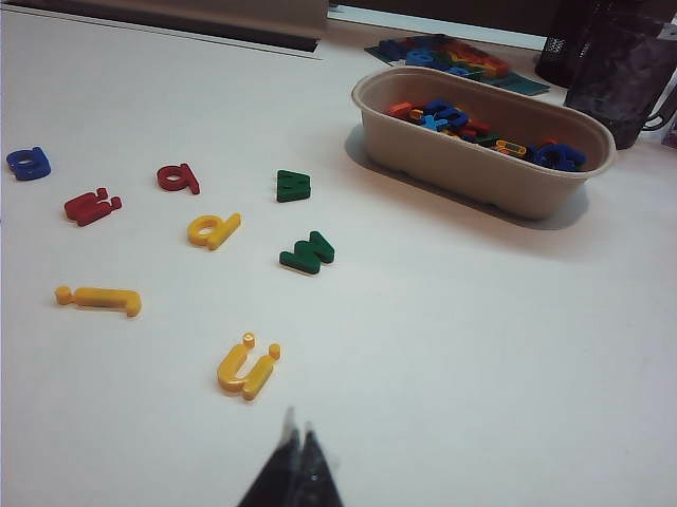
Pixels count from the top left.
What depth would a depth sensor at the camera report for the yellow letter? (Unit: metres) Roughly is fine.
About 0.22 m
How long is it, the beige tray? (Unit: metres) Roughly is fine.
About 0.16 m
What depth does the camera see the beige tray at? (Unit: metres) Roughly is fine.
About 0.33 m
